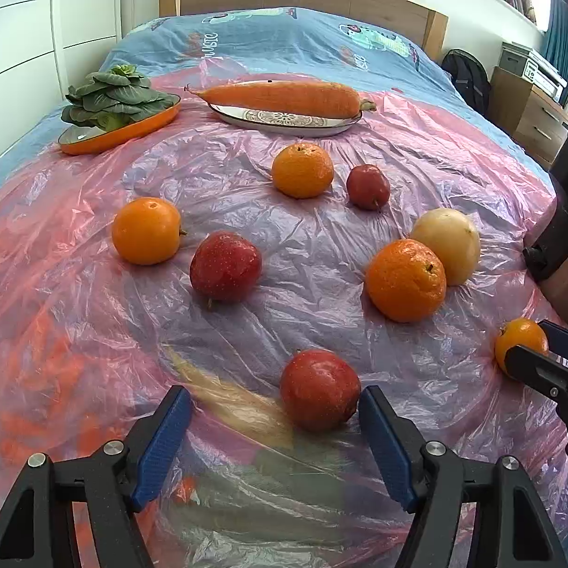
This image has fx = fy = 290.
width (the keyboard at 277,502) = not in view
glossy round red apple (x, y) = 320,390
